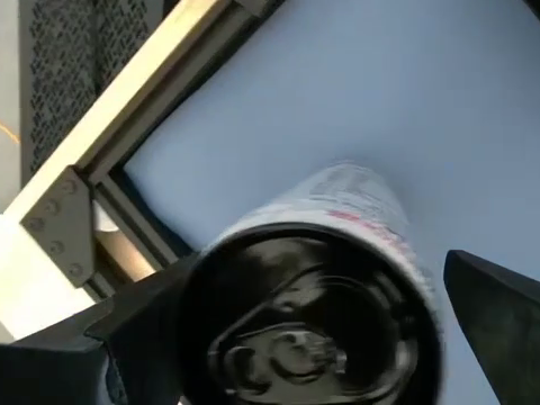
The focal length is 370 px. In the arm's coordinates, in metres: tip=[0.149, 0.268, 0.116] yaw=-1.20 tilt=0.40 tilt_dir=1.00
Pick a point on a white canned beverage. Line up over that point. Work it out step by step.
White canned beverage: pixel (309, 324)
Spot straight below the gripper: (328, 269)
Error right in the picture ≈ 0.002 m
Error up in the picture ≈ -0.004 m
Picture right, in the arm's axes = (cos(yaw), sin(yaw)) = (cos(-1.20), sin(-1.20)) = (0.362, -0.932)
Picture up, in the arm's axes = (-sin(yaw), cos(yaw)) = (0.932, 0.362)
Move = error right · picture right + error up · picture up = 0.002 · (0.362, -0.932) + (-0.004) · (0.932, 0.362) = (-0.003, -0.003) m
Goal = tip + move = (0.149, 0.268) + (-0.003, -0.003) = (0.146, 0.265) m
Length of the move = √((-0.003)² + (-0.003)²) = 0.004 m
Lined up before the move (within 0.02 m)? 0.004 < 0.02, so yes
